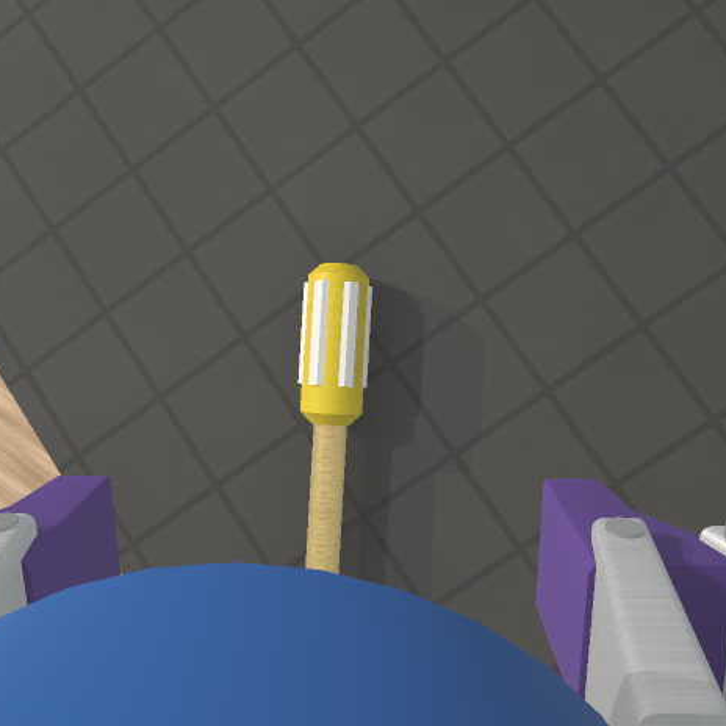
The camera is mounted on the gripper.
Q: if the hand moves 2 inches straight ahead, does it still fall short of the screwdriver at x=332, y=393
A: yes
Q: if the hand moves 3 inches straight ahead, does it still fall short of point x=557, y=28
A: yes
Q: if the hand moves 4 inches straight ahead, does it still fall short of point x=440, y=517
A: no
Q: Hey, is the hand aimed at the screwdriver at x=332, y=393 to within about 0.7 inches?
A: yes
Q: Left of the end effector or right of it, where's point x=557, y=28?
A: right
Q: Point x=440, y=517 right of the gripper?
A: yes
